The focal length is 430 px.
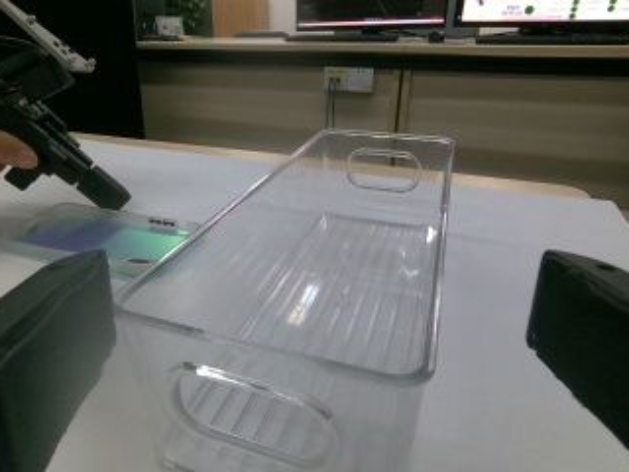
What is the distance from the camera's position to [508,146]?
147.7cm

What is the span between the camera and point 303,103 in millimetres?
1566

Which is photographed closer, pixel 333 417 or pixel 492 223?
pixel 333 417

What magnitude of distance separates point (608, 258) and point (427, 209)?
0.420 feet

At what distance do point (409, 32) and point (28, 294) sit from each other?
1863 mm

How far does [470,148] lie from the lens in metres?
1.511

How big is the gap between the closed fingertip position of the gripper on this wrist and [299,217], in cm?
20.3

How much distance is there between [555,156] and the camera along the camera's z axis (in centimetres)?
145.4

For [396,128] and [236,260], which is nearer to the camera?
[236,260]

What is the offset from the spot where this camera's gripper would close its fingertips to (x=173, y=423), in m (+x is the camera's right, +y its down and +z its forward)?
(-0.051, 0.062, 0.038)

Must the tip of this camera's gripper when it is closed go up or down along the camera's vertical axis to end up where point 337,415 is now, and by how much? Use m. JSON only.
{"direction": "down", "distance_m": 0.043}

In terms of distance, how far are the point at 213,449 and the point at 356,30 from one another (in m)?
1.854

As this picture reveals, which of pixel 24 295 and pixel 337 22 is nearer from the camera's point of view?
pixel 24 295

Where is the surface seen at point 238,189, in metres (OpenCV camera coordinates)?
(-0.077, -0.046, 0.425)

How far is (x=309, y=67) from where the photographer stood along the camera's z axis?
1.510 metres

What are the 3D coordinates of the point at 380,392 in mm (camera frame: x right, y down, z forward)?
(16, 39, 109)

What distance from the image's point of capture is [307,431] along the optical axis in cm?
17.8

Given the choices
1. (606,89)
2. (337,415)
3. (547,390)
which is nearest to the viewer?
(337,415)

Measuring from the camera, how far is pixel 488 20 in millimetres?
1583

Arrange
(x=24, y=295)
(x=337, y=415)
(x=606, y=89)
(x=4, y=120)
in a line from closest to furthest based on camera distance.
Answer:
(x=24, y=295) → (x=337, y=415) → (x=4, y=120) → (x=606, y=89)

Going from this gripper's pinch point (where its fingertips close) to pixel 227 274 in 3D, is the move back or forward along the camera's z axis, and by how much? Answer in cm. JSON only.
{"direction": "forward", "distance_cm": 10.1}

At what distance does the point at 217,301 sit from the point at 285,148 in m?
1.497

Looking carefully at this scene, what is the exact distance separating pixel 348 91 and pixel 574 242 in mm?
1281

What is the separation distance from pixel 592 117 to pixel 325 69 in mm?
849

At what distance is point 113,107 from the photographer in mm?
1355

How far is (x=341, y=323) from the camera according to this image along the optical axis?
0.800 feet

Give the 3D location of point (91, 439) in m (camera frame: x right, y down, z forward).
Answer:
(-0.093, 0.085, 0.170)
